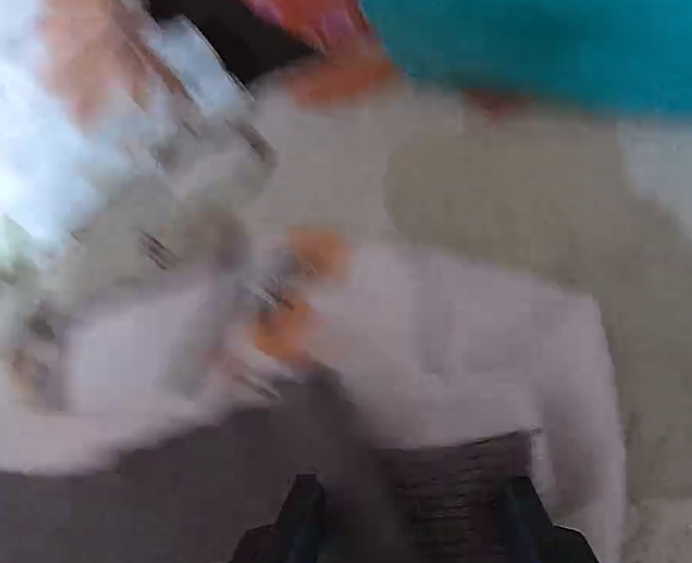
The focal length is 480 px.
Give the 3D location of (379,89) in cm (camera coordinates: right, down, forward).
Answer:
(1.9, -12.9, 30.2)

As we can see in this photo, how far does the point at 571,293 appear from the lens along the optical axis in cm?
16.3

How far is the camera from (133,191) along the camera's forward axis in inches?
14.40

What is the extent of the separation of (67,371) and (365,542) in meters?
0.24

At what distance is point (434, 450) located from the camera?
0.14 meters

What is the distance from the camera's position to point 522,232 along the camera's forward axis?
7.42 inches

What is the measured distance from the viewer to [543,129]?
21.9cm

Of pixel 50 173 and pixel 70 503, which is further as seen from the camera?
pixel 50 173

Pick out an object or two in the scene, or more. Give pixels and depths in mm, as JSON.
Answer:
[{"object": "ribbed grey strip", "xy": [466, 527], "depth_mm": 116}]

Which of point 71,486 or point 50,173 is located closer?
point 71,486

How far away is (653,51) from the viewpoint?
162mm

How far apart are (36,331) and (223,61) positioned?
10.76 inches

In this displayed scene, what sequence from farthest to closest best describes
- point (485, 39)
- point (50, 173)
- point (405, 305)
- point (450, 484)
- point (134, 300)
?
1. point (50, 173)
2. point (134, 300)
3. point (485, 39)
4. point (405, 305)
5. point (450, 484)

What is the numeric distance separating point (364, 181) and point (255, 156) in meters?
0.10

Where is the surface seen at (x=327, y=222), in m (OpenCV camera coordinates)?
(-0.009, -0.028, 0.230)

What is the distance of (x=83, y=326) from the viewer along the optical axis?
29.1 cm

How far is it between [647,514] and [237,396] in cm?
15.7

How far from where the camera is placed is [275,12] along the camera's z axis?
1.240ft
